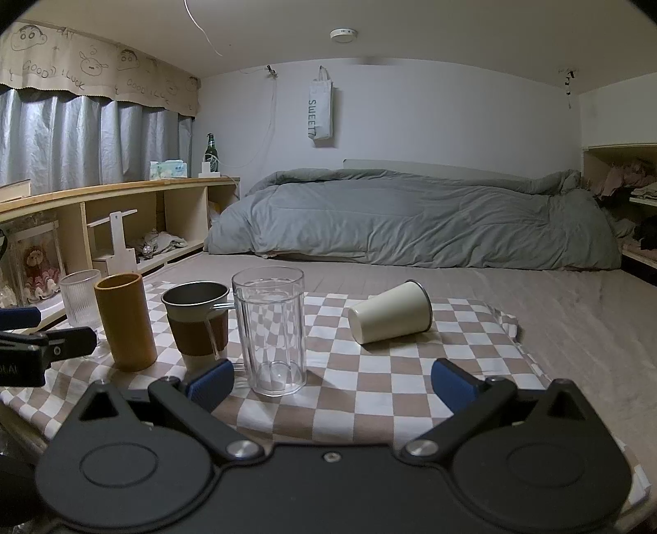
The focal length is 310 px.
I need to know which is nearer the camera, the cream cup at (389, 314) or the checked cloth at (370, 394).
the checked cloth
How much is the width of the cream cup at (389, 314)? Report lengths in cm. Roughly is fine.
About 7 centimeters, judging by the image.
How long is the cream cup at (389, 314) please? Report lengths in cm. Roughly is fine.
12 centimeters, roughly.
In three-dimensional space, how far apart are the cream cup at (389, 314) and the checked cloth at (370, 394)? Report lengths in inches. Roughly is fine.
About 5 inches apart.
